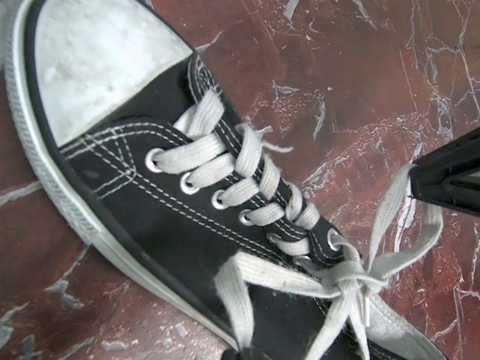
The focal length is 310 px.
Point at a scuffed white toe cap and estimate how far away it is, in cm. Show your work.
Position in the image: (105, 48)
Edges: (38, 84), (145, 7)
Span in the image = √((145 − 38)² + (84 − 7)²) = 132 px
Actual span ≈ 5.3 cm
Distance from the camera = focal length × actual span ÷ span in the image = 310 × 5.3 ÷ 132 = 12.4 cm
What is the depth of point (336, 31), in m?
0.260
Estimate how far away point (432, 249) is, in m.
0.272
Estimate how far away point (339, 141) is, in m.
0.237
